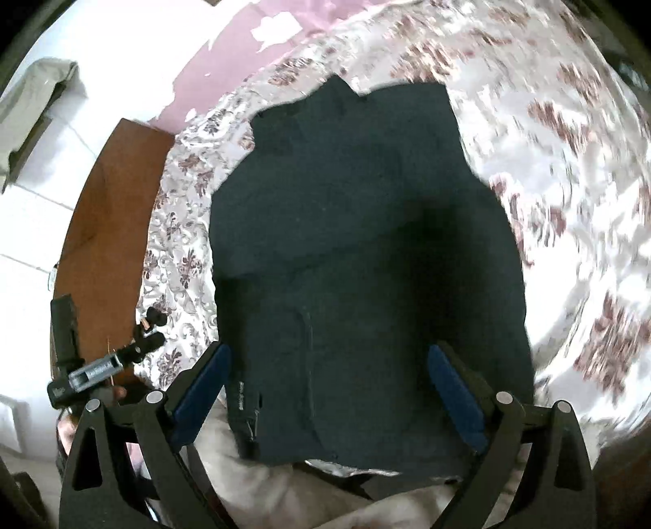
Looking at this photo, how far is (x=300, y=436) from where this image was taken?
0.321m

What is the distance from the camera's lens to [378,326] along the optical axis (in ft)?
0.939

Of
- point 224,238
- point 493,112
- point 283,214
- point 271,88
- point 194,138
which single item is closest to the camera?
point 493,112

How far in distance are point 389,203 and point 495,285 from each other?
17.0 centimetres

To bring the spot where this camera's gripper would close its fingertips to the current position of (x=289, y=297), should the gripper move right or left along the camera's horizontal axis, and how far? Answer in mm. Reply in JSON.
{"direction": "left", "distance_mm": 58}

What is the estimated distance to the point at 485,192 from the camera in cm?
24.5

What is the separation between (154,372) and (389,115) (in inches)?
39.99

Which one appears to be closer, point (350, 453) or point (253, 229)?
point (350, 453)

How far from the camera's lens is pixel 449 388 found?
0.087 m

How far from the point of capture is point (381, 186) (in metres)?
0.325

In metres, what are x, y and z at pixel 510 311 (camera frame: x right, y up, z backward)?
(0.190, -0.038, -0.209)

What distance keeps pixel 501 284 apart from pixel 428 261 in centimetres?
9.0

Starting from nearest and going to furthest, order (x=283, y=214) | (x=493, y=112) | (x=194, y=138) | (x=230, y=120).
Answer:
(x=493, y=112)
(x=283, y=214)
(x=230, y=120)
(x=194, y=138)

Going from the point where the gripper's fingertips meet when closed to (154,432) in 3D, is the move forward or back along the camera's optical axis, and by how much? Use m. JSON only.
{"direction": "back", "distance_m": 0.079}

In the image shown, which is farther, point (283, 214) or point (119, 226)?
point (119, 226)

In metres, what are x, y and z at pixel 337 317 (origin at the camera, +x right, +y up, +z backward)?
(0.013, -0.055, -0.324)

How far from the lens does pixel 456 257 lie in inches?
10.05

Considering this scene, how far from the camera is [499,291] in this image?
0.719 feet

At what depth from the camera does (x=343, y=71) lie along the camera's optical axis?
1.842 ft

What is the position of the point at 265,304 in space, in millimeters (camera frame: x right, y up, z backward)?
(-100, -48, -399)

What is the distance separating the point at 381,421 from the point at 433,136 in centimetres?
37.5

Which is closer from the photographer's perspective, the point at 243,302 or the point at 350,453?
the point at 350,453

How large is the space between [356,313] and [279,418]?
20.1 centimetres

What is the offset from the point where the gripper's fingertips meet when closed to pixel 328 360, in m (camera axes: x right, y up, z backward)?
(0.001, -0.075, -0.186)

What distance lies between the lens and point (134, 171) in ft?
3.153

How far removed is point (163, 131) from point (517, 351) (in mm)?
1818

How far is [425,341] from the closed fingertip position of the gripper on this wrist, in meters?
0.166
